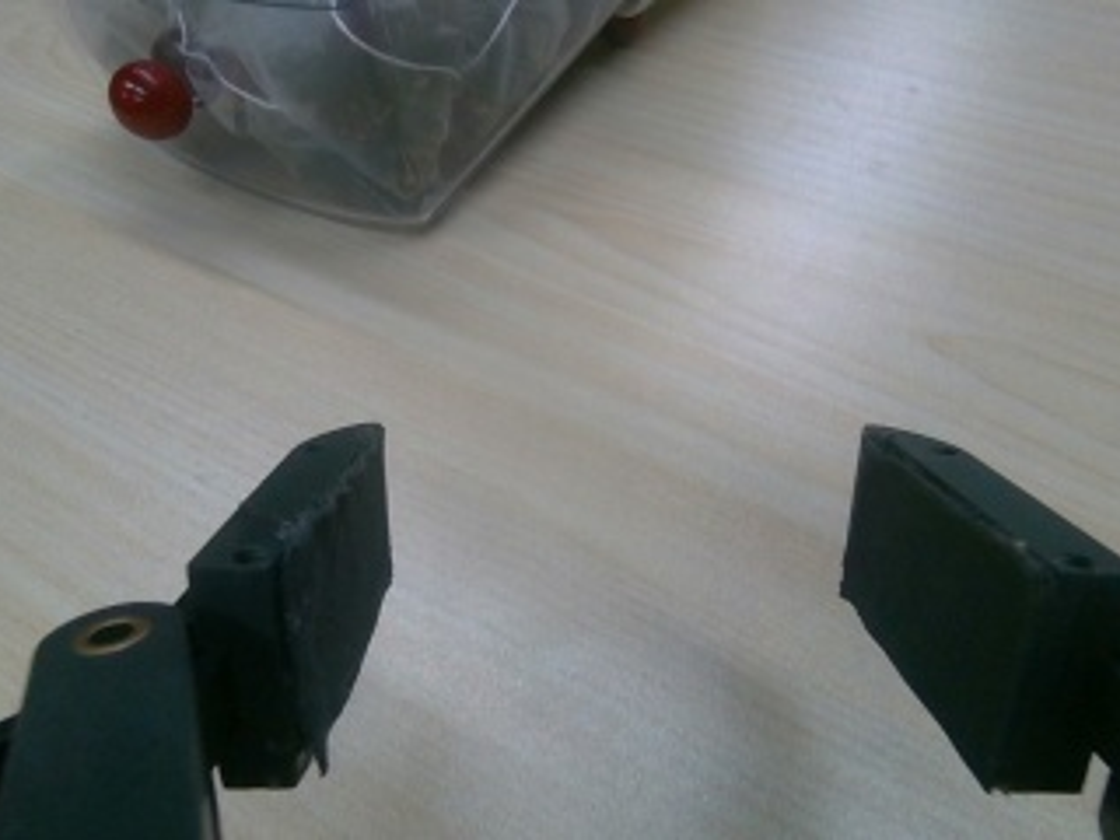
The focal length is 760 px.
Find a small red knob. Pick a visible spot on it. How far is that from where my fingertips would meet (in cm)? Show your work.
Where the fingertips would meet: at (608, 464), depth ~ 11.2 cm
Small red knob: at (148, 96), depth ~ 17.3 cm
Forward = object depth - fingertip depth = 17.3 - 11.2 = 6.1 cm
Right of the fingertips ~ -10.0 cm
Down from the fingertips ~ -8.1 cm
Total distance = sqrt(forward**2 + right**2 + down**2) = sqrt(6.1**2 + (-10.0)**2 + (-8.1)**2) = 14.2 cm
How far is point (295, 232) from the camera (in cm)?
19.8
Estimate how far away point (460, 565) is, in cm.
13.9
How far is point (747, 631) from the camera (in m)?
0.132
